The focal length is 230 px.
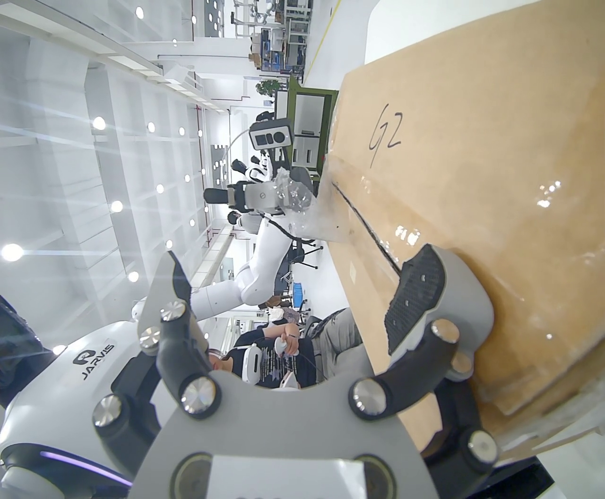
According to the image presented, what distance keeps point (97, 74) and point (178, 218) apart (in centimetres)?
316.0

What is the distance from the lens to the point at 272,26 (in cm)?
457.6

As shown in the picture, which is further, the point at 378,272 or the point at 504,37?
the point at 378,272

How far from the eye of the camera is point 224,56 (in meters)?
4.982

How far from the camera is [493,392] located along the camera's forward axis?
7.3 cm

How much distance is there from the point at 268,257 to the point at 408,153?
43.1 centimetres

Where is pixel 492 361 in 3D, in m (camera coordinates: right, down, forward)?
(0.074, 0.042, 0.076)

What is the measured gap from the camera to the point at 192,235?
6160 millimetres

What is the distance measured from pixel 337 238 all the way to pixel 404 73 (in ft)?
0.612

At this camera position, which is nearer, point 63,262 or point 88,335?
point 88,335

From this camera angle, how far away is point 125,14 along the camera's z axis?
3733 mm

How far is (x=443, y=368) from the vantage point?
6.1cm

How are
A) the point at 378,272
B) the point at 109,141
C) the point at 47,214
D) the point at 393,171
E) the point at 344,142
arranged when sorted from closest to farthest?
the point at 393,171, the point at 378,272, the point at 344,142, the point at 47,214, the point at 109,141

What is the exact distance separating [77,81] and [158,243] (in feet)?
10.514

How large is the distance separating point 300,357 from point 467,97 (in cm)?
108.6

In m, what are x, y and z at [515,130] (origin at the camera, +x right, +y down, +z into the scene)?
(0.073, -0.037, 0.065)

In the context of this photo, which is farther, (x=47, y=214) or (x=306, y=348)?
(x=47, y=214)

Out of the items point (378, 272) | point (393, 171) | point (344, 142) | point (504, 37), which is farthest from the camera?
point (344, 142)

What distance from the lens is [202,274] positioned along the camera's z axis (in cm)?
589.4

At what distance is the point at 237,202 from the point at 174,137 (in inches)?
254.18

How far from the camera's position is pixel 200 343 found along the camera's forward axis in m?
0.082

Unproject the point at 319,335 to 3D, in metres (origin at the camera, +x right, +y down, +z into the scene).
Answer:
(0.142, 0.438, 1.089)

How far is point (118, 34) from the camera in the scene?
3.698m
